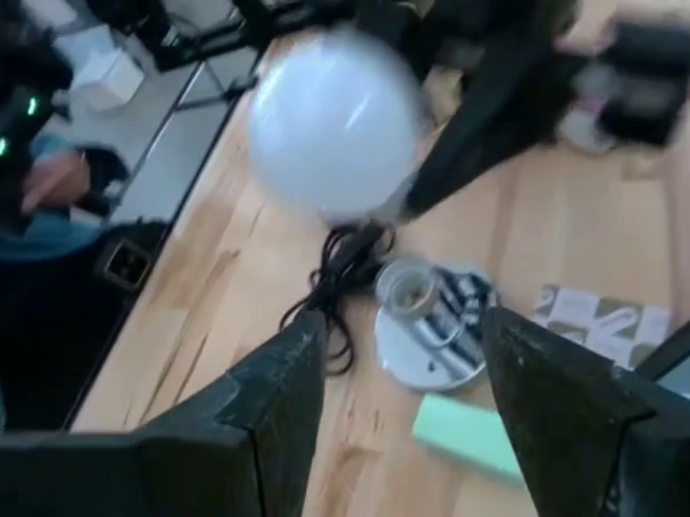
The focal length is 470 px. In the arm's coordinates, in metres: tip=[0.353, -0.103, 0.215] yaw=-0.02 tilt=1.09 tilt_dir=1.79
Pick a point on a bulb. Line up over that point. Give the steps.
Bulb: pixel (337, 121)
Spot straight below the gripper: (543, 513)
Offset right in the image ≈ -0.015 m
Offset up in the image ≈ 0.076 m
Image right, in the arm's axes = (cos(yaw), sin(yaw)) = (cos(-0.02), sin(-0.02)) = (1.000, -0.020)
Image up, in the arm's axes = (-sin(yaw), cos(yaw)) = (0.020, 1.000)
Move = offset right * image right + offset up * image up = -0.015 * (1.000, -0.020) + 0.076 * (0.020, 1.000) = (-0.013, 0.076) m
Target = tip + move = (0.353, -0.103) + (-0.013, 0.076) = (0.340, -0.027) m
Length of the move = sqrt((-0.013)^2 + 0.076^2) = 0.077 m
Lined up before moving (within 0.02 m)? 0.077 >= 0.02, so no
